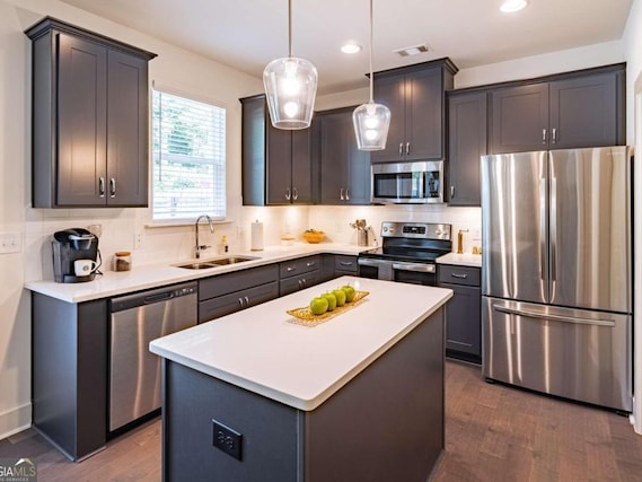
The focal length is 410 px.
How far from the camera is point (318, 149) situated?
477 centimetres

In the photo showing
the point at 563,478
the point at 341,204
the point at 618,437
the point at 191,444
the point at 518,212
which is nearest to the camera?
the point at 191,444

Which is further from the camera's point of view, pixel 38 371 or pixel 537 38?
pixel 537 38

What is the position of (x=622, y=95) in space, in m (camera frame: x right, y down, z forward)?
(2.33, -1.12, 3.12)

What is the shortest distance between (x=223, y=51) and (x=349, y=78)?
1411 mm

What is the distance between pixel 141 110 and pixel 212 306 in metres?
1.53

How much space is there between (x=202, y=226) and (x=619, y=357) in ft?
11.5

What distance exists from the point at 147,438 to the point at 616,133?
4.02 metres

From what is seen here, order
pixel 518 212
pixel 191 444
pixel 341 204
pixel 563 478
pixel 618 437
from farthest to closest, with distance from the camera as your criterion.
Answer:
pixel 341 204 → pixel 518 212 → pixel 618 437 → pixel 563 478 → pixel 191 444

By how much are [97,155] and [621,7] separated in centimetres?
371

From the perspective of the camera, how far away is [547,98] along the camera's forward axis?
11.2ft

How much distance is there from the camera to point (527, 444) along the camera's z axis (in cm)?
246

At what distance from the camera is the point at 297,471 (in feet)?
3.93

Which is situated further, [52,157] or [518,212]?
[518,212]

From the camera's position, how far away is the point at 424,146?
158 inches

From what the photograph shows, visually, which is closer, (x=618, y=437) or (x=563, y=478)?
(x=563, y=478)

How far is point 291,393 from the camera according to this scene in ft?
3.78

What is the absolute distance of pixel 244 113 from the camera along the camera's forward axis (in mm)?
4245

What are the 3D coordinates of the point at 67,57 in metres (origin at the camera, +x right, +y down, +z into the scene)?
(-1.55, -1.12, 2.52)

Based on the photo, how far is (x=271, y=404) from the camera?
1.24 metres

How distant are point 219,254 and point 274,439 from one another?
9.57ft

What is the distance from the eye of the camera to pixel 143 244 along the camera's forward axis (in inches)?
132

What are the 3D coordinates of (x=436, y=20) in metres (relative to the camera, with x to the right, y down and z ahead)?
(0.86, -1.64, 3.04)
